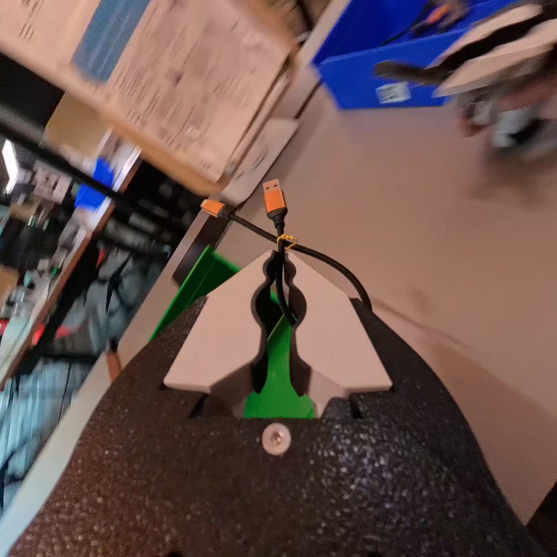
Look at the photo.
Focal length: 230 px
Compute the depth of the spot at <40, 369> in camera coordinates. Answer in metres. Reply in plain English. Answer: About 3.35 m from the camera.
What is the distance between the camera and the spot at <74, 268>? Answer in metres. Reply in plain English. Answer: About 1.51 m.
Can you tell how far the spot at <438, 255> is from the camera? Answer in metres. Reply in plain English. Answer: About 0.29 m.
How far does the spot at <14, 349> lie from the point of view of this shot? Answer in metres. Reply in plain English. Answer: Maybe 1.48 m.
Find the distance between the spot at <545, 79> and the camera. Answer in metres. Reply in plain English. Answer: Somewhere near 0.19 m.
what depth is the spot at <364, 192> at
Answer in metres. Reply in plain English. Answer: I'd estimate 0.38 m.
